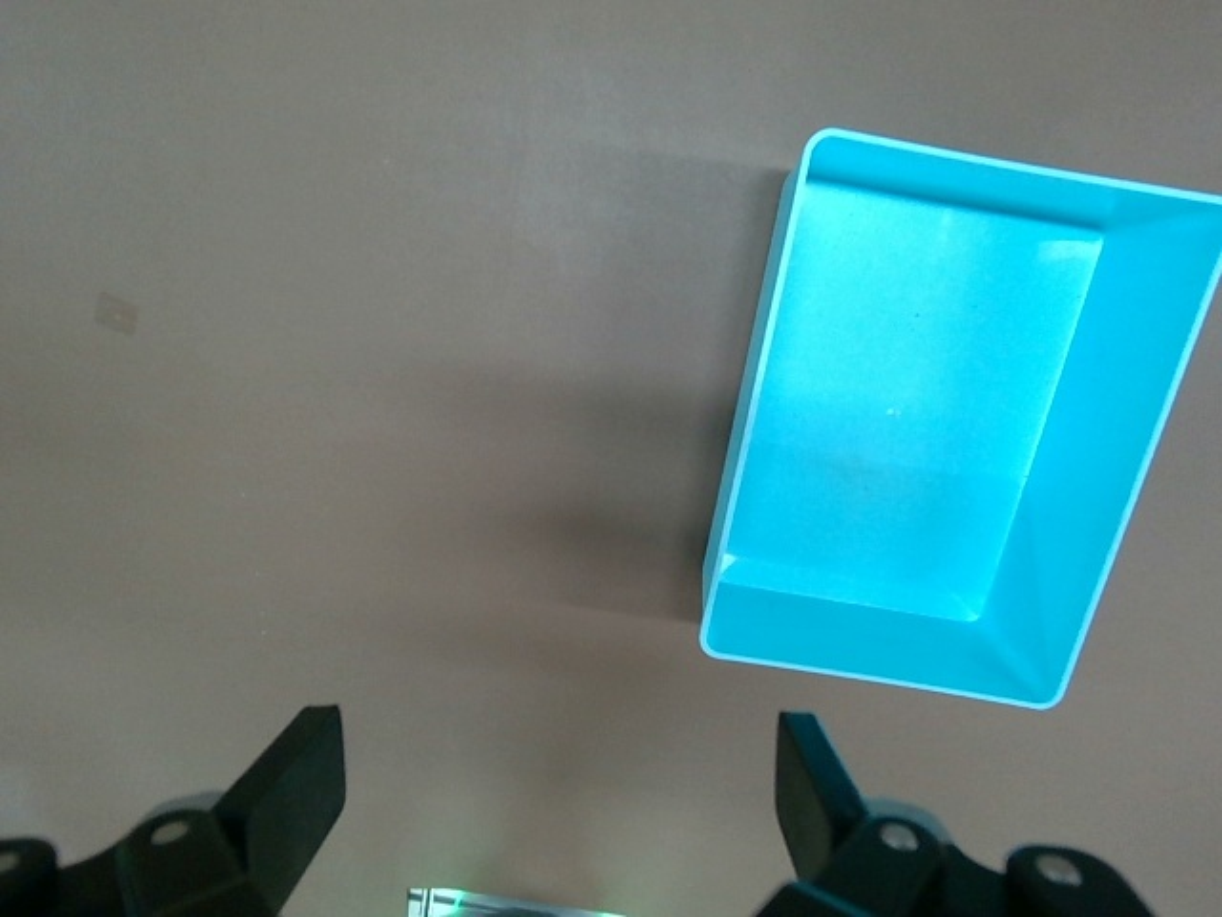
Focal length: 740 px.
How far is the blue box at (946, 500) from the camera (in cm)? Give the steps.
Actual size: about 32.4 cm
Edges: (909, 686), (1014, 162)
Size in the image = sqrt((1014 - 909)^2 + (686 - 162)^2) = 534 px
Depth = focal length * actual size / size in the image = 740 * 32.4 / 534 = 44.9 cm
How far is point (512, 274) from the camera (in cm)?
51.2
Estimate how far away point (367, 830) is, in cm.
63.7
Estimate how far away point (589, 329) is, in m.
0.521
